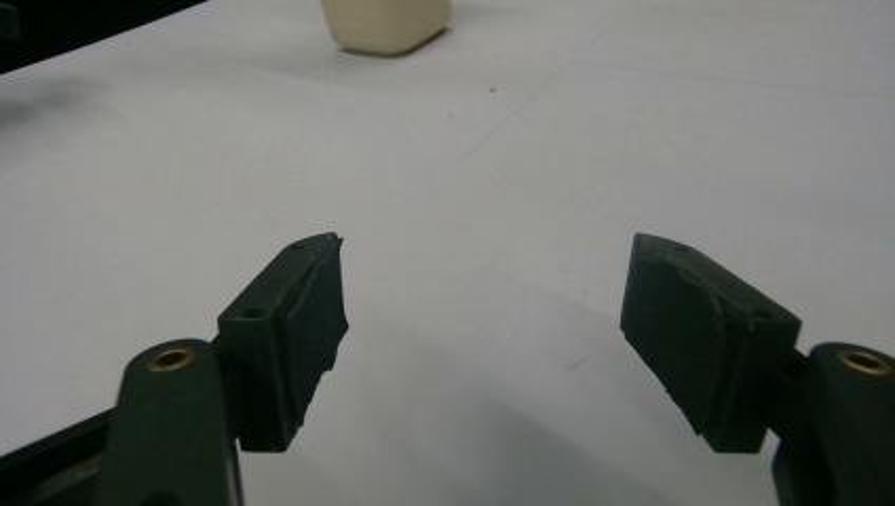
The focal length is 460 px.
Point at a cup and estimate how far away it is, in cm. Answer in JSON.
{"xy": [385, 24], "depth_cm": 32.1}
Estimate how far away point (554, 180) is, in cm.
20.6
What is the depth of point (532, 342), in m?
0.145
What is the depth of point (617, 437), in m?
0.121
